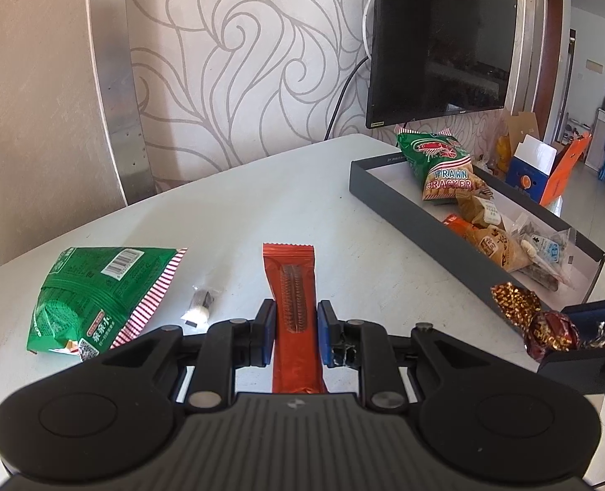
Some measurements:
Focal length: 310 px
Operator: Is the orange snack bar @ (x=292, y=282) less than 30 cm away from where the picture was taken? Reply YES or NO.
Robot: YES.
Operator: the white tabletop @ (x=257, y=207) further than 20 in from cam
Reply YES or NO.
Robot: NO.
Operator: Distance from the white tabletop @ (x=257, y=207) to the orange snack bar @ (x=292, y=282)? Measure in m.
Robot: The distance is about 0.203 m.
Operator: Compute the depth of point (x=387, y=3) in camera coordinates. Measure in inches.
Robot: About 18.2 in from the camera.
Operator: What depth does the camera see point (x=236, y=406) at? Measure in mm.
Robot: 56 mm from the camera.
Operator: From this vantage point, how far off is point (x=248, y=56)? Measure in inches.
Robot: That's 18.6 in.
